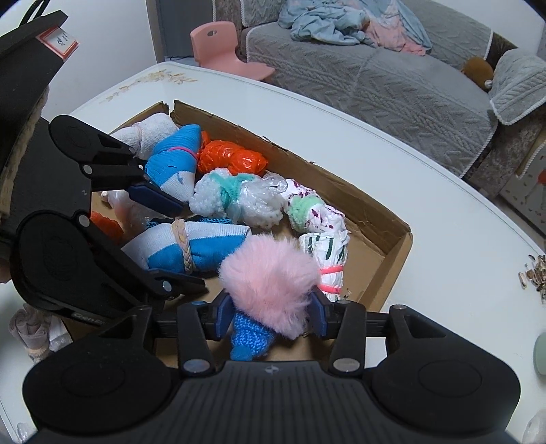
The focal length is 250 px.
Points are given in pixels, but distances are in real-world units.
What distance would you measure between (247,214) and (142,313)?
3.81 inches

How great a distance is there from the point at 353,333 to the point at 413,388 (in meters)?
0.031

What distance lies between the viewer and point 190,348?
6.4 centimetres

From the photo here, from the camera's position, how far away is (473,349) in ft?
0.168

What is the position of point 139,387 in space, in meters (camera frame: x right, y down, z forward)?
(-0.032, 0.034, 0.043)

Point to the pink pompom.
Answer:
(269, 283)

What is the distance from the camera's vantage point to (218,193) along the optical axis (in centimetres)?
15.7

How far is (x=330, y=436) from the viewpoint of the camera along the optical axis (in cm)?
3.7

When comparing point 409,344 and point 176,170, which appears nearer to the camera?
point 409,344

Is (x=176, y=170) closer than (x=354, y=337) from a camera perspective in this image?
No

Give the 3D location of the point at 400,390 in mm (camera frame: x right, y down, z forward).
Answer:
(27, 34, 44)

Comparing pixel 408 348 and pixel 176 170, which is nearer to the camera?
pixel 408 348

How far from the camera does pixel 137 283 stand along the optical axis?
104 millimetres

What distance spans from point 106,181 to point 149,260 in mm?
53

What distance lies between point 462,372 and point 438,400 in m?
0.011

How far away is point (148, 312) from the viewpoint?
0.079 meters

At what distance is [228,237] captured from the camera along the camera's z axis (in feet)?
0.494

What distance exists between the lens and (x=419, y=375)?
4.6 cm
